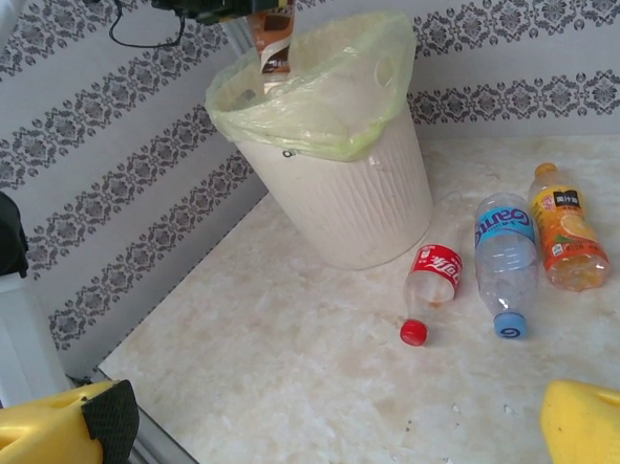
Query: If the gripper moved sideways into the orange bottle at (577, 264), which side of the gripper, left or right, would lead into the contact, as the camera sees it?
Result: right
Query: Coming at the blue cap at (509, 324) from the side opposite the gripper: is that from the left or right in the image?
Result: right
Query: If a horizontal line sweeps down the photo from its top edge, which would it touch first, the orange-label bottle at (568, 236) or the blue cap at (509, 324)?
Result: the orange-label bottle
